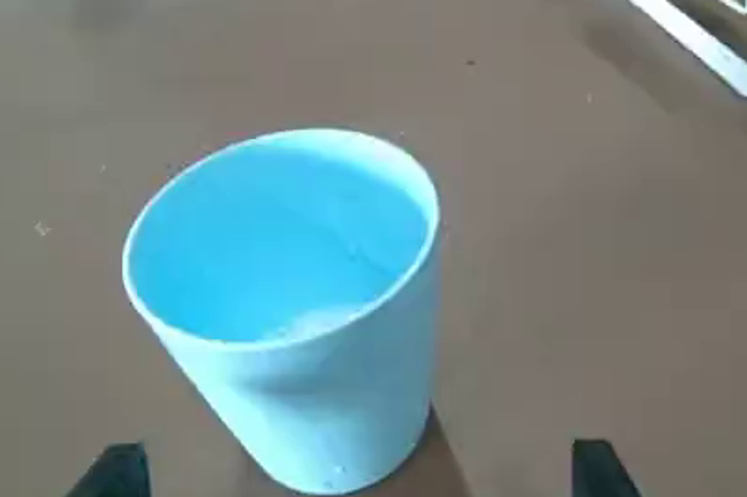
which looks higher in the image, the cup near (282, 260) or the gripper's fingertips The cup near (282, 260) is higher in the image.
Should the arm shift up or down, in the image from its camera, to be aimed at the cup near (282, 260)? It's up.
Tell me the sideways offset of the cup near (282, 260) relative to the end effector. My estimate is 0.029 m to the left.
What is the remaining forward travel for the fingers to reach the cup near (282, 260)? Something like 0.067 m.
